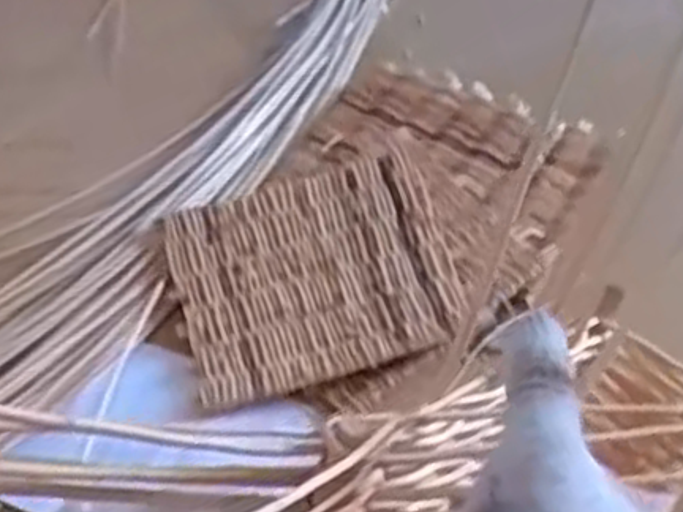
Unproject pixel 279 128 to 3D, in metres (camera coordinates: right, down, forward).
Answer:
(-0.077, -0.157, 1.360)

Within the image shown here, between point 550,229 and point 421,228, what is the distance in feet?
0.497

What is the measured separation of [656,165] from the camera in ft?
5.543

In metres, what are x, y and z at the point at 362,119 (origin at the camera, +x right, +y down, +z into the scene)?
(0.025, -0.164, 1.333)

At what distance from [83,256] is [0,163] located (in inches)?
8.19

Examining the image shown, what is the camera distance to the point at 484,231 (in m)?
1.198

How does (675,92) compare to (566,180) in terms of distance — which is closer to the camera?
(566,180)

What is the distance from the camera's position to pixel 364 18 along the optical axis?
149.8 cm

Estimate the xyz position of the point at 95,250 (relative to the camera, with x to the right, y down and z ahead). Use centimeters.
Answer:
(-26.9, -0.6, 120.2)

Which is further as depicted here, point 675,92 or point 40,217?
point 675,92

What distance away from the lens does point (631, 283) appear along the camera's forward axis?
1.719 meters

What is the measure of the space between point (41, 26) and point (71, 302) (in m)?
0.533

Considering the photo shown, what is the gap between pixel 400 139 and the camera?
1.274m

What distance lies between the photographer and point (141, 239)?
1.201 meters

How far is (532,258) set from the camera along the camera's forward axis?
116.0 cm

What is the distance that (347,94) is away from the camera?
4.504ft

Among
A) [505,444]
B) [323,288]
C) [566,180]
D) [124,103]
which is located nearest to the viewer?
[505,444]

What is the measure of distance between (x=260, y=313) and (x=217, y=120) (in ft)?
0.978

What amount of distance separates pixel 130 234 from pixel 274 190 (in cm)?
16.6

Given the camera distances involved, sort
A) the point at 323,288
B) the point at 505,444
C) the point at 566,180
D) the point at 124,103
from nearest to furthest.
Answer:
the point at 505,444 → the point at 323,288 → the point at 566,180 → the point at 124,103

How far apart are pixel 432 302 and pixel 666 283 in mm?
719

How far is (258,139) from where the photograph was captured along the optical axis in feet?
4.404

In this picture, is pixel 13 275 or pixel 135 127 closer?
pixel 13 275
